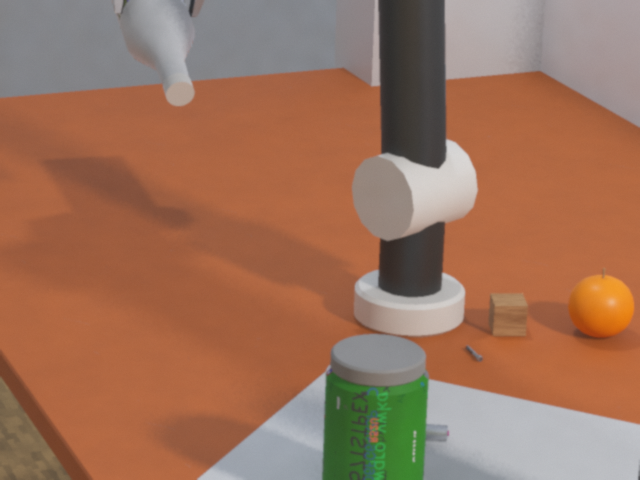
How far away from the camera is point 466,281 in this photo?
7.738ft

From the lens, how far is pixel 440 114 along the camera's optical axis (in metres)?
2.170

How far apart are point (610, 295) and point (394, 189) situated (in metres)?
0.238

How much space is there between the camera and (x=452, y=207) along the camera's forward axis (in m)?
2.198

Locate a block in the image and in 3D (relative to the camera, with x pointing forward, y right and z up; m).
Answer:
(508, 314), at (2.214, 0.186, -0.074)

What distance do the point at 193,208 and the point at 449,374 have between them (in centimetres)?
51.9

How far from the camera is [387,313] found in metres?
2.204

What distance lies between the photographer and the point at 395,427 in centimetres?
180.8

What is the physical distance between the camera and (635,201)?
261.4 cm

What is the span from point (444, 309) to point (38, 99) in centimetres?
89.8

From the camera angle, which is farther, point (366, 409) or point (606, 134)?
point (606, 134)

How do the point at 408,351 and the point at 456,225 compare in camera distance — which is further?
the point at 456,225

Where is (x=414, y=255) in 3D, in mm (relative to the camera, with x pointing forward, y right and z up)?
(2202, 93, -15)

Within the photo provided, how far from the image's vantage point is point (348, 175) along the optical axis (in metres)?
2.670

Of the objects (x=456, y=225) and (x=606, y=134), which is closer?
(x=456, y=225)

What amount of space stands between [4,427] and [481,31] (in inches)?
44.69

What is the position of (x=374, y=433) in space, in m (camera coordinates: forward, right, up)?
(1.807, 0.044, -0.156)

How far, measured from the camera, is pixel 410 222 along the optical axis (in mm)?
2161
